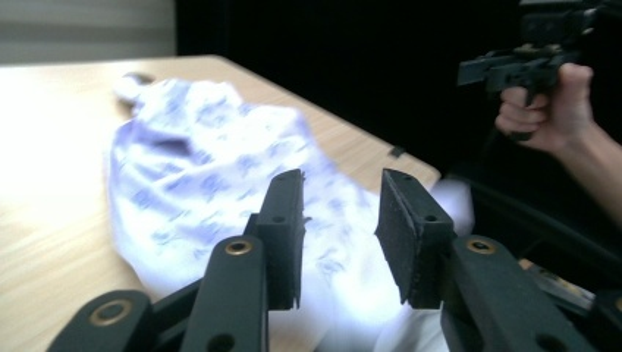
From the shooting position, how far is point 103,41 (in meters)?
1.554

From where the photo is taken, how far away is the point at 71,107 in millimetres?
424

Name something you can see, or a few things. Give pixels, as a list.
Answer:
- cloth (213, 169)

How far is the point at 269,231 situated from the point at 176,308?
0.024m

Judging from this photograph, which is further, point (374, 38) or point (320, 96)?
point (320, 96)

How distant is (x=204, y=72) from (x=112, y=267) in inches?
19.99

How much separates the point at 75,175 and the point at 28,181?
37 millimetres

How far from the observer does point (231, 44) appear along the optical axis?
150.5 centimetres

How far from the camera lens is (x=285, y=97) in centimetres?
67.6

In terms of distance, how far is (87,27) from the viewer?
4.797ft

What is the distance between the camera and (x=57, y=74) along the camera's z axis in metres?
0.490

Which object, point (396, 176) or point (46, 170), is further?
point (46, 170)

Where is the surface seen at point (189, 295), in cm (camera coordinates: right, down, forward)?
(-2.4, 2.4, 6.3)

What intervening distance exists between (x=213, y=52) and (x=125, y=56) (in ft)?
1.877

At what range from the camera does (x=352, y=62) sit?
1.160 metres

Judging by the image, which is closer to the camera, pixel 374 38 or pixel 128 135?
pixel 128 135

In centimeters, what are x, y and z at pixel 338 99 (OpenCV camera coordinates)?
(11.1, -29.8, 123.9)

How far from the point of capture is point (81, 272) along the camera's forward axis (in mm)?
247
